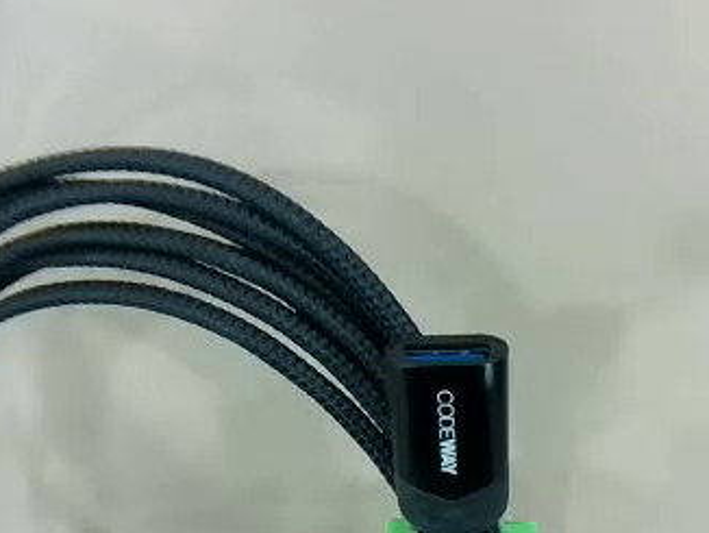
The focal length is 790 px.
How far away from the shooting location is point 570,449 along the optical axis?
0.19 meters

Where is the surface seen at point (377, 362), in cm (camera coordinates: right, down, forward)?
(0.4, 1.6, 12.9)

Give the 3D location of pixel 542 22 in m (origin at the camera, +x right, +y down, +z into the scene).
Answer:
(0.041, -0.056, 0.170)

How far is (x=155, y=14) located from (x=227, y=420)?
101 millimetres

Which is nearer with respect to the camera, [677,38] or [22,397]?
[677,38]

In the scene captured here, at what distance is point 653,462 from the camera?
0.18 metres

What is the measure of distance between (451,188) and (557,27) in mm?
45

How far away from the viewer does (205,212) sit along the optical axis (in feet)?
0.43

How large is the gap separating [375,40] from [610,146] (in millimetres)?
59

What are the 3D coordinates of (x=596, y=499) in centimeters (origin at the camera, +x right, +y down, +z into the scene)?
(6.1, 5.9, 18.7)

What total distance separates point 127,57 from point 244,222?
0.08 m

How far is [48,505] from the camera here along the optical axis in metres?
0.20

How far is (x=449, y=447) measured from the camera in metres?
0.11

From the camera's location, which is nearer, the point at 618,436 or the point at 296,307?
the point at 296,307

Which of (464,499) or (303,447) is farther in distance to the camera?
(303,447)

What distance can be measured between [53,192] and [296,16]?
72mm

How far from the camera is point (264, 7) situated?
17.6cm

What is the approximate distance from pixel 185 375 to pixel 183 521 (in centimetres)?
4.1

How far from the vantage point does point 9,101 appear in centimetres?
18.5

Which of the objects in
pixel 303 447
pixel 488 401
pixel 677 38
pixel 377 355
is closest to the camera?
pixel 488 401

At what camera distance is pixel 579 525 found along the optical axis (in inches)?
7.43

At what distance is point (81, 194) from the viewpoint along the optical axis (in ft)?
0.44

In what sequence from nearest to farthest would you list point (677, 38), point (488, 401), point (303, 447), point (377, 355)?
point (488, 401), point (377, 355), point (677, 38), point (303, 447)
